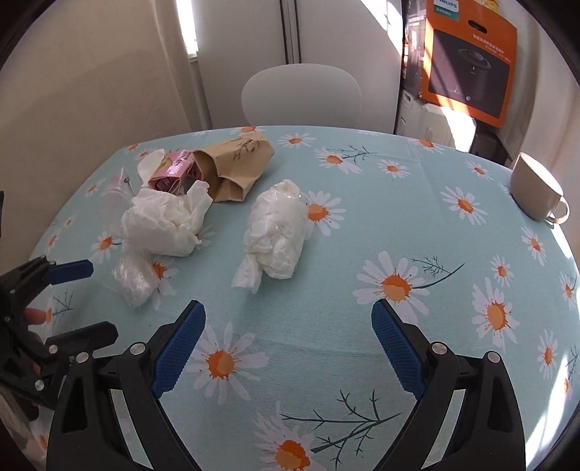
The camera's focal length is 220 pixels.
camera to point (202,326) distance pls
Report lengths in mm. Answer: 108 millimeters
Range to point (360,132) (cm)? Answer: 31.3 centimeters
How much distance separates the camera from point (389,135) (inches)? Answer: 12.0 inches
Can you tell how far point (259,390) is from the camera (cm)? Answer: 11.4 centimeters
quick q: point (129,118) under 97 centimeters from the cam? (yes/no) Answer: yes
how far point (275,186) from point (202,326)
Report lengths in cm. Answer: 11.2 centimeters
